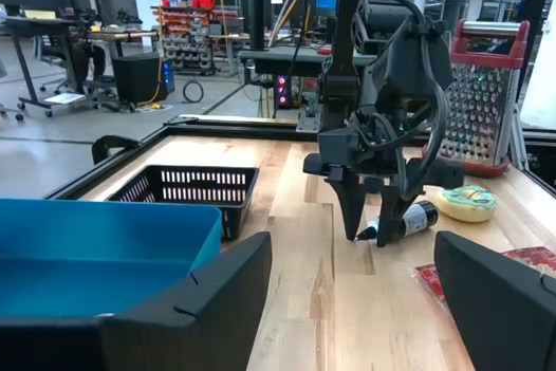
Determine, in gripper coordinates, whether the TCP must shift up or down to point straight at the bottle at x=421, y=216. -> Down.
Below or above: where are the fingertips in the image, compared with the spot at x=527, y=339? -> Above.
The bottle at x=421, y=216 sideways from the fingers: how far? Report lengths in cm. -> Right 10.8 centimeters.
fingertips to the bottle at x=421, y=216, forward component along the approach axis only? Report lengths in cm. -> Around 28.8 centimeters.
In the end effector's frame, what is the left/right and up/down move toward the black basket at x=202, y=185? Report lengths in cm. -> Left 17.9 centimeters, down 10.6 centimeters.
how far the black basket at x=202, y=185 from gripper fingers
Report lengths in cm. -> Around 40.2 centimeters.
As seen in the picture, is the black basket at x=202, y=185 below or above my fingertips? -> Above.
